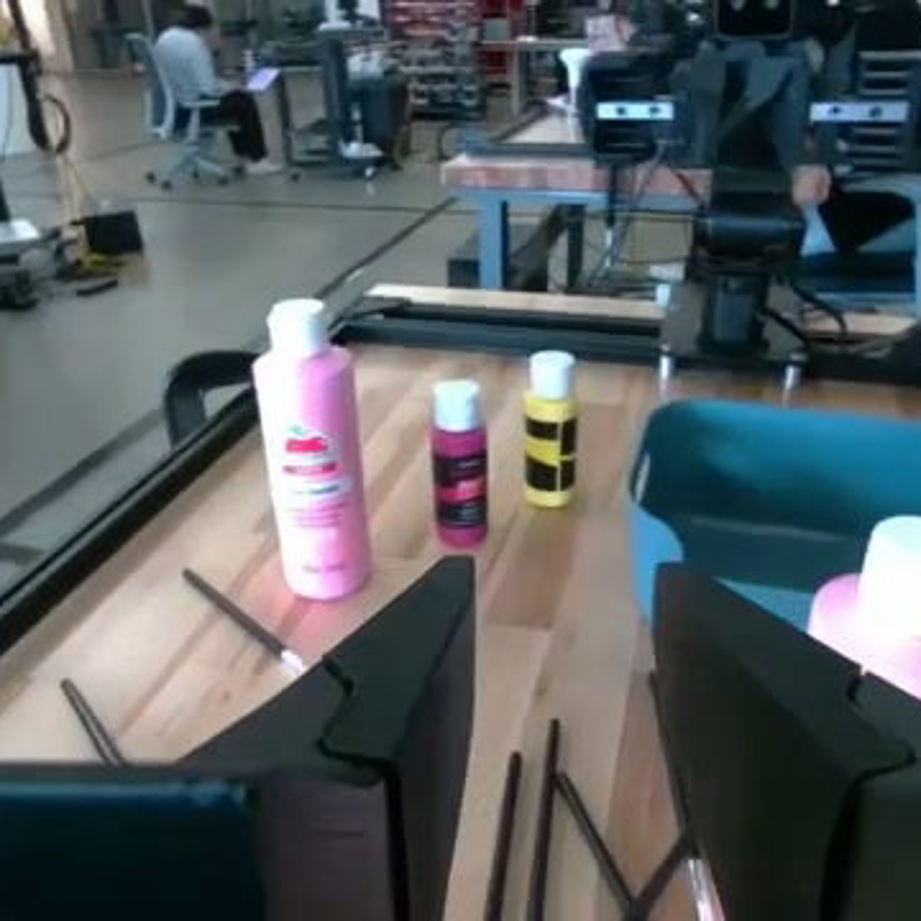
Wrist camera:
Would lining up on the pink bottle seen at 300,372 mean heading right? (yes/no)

No.

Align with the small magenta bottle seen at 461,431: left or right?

That's left.

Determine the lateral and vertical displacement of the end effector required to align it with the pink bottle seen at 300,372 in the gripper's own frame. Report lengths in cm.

Move the gripper 10.4 centimetres left and 3.8 centimetres down.

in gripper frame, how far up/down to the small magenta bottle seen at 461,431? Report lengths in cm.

It's 8.7 centimetres down in the gripper's frame.

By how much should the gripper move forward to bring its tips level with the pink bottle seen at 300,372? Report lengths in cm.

Approximately 29.7 centimetres.

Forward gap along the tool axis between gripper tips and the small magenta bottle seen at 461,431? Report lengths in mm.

Roughly 355 millimetres ahead of the tips.

